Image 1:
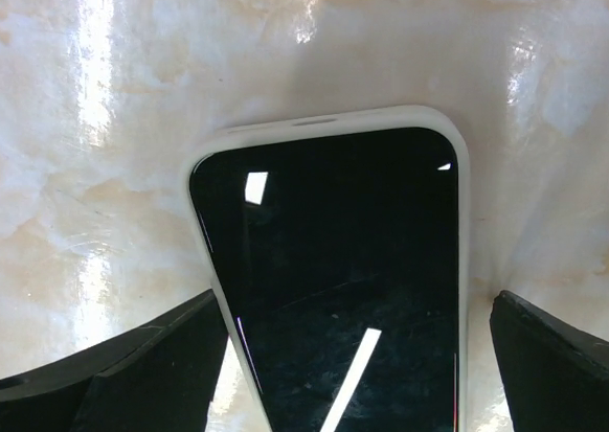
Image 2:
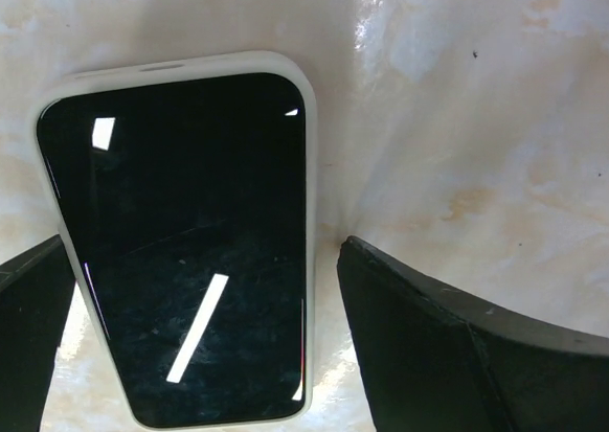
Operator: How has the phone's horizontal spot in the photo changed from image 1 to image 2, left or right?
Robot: left
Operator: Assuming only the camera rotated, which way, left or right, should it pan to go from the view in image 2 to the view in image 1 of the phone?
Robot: left
